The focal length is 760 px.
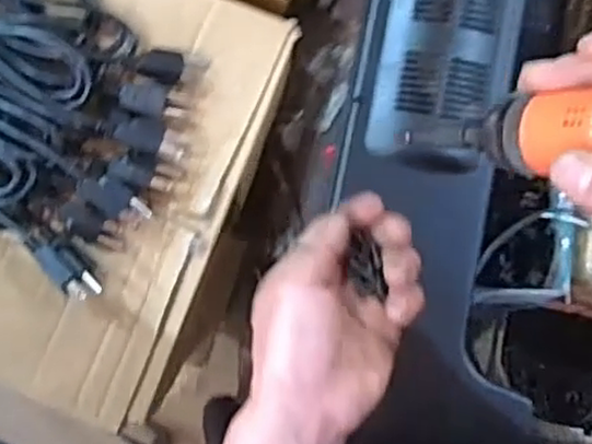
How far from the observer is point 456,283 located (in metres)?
0.605

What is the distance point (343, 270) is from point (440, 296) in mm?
128

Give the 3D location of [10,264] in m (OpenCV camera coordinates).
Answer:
(-0.228, 0.034, 0.582)

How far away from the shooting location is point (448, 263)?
1.991 ft

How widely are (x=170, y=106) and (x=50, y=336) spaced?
0.201m

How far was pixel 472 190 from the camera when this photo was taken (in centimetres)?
59.7

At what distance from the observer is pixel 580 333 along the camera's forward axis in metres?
0.813

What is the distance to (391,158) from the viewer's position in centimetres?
59.7

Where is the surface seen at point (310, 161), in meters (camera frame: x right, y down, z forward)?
(0.009, -0.052, 0.648)

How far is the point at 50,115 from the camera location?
22.44 inches

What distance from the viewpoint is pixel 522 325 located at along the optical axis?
2.640 ft

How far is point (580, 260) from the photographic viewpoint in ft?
2.129

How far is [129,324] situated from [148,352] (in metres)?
0.026

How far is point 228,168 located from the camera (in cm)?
58.0

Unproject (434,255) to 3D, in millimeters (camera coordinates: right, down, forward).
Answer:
(102, 24, 609)

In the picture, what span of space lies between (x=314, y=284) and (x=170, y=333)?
151 mm

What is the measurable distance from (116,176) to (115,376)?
152mm

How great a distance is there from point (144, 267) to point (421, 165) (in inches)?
8.90
